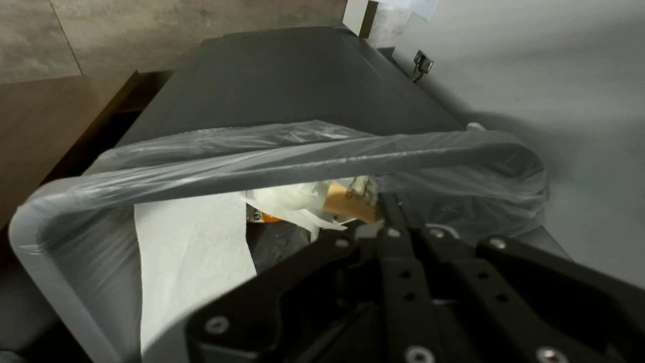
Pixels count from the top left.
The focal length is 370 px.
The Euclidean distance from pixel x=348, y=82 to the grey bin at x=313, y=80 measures 1.6 inches.
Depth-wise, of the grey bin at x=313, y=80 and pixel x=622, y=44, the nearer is pixel x=622, y=44.
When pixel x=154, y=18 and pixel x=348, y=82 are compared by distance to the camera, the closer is pixel x=348, y=82.
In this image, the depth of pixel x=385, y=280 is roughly 3.7 inches.
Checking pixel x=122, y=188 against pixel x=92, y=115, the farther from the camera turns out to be pixel x=92, y=115.
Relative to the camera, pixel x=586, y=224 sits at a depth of 10.5 inches.
